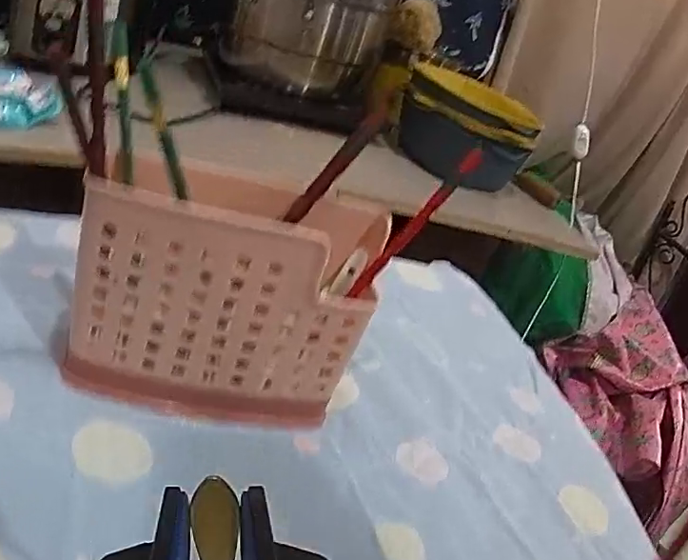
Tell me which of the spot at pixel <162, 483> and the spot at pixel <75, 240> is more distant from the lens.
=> The spot at pixel <75, 240>
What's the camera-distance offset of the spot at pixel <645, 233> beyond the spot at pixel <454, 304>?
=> 710 millimeters
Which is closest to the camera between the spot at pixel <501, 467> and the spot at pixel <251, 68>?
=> The spot at pixel <501, 467>
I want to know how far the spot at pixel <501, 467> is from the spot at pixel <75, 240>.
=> 407 millimeters
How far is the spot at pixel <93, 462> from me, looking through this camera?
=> 301 millimeters
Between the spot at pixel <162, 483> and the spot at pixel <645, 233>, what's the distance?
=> 1381 millimeters
